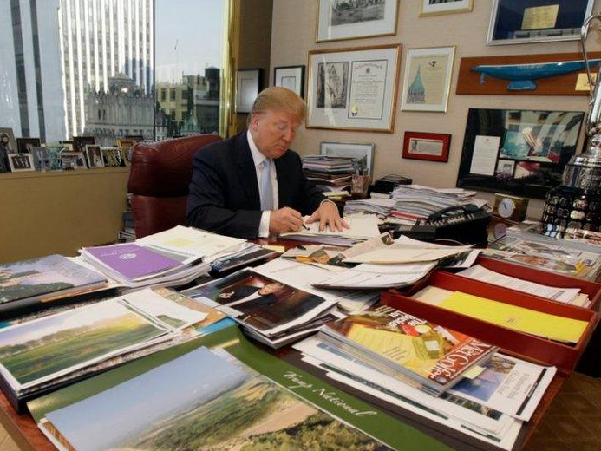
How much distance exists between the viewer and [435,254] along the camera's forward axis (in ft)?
3.36

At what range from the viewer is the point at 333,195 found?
216 centimetres

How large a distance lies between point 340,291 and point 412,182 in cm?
154

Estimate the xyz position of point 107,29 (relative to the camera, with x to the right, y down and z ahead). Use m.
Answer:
(-1.33, -1.35, 2.77)

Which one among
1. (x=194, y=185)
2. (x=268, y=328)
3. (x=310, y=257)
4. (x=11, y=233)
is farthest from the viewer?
(x=11, y=233)

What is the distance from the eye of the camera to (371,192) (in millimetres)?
2230

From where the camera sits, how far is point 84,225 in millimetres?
2504

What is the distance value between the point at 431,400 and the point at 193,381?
318 mm

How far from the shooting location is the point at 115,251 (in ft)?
3.33

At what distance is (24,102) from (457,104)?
2.52 metres

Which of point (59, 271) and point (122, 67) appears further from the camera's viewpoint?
point (122, 67)

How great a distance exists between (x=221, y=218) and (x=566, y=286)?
3.48 ft

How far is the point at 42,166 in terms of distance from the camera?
2319 mm

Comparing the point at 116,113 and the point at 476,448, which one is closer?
the point at 476,448

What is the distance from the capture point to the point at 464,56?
79.8 inches

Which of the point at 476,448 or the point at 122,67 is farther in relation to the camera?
the point at 122,67

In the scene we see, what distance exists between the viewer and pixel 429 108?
85.3 inches

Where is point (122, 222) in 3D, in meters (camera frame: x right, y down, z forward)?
(-1.19, -0.02, 2.69)

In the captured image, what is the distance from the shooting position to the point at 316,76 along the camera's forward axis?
2565 mm

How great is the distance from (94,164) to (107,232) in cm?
45

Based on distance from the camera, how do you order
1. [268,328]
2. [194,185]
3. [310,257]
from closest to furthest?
1. [268,328]
2. [310,257]
3. [194,185]

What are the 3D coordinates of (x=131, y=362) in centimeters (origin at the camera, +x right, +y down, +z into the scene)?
(-24, 20, 58)

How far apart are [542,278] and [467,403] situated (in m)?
0.62
